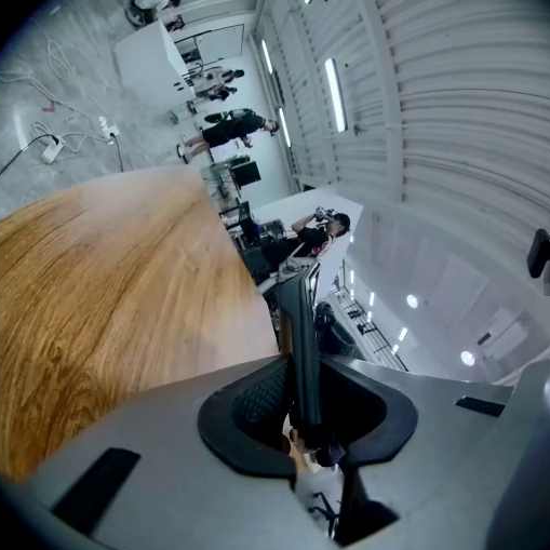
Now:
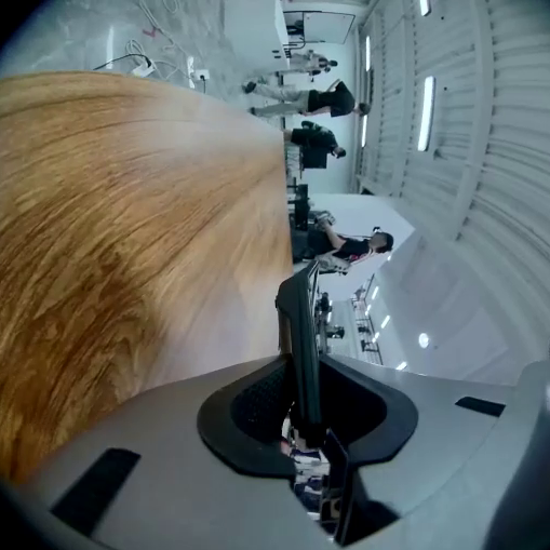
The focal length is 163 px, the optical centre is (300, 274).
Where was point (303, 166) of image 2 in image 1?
[238, 185]
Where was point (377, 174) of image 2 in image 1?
[311, 167]
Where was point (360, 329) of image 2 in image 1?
[351, 315]
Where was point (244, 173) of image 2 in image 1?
[153, 227]
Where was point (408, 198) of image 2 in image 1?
[346, 179]
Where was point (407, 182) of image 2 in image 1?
[340, 164]
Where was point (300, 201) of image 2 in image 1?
[246, 220]
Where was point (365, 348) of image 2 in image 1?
[364, 331]
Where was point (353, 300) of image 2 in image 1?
[335, 291]
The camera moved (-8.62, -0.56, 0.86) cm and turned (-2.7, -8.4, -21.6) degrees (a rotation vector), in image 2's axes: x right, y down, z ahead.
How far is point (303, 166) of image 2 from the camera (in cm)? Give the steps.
In image 1: (238, 185)
Lens distortion: too large to triangulate
Depth ≈ 280.7 cm
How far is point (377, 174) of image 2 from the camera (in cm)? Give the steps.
In image 1: (311, 167)
Lens distortion: too large to triangulate
Depth ≈ 406.7 cm
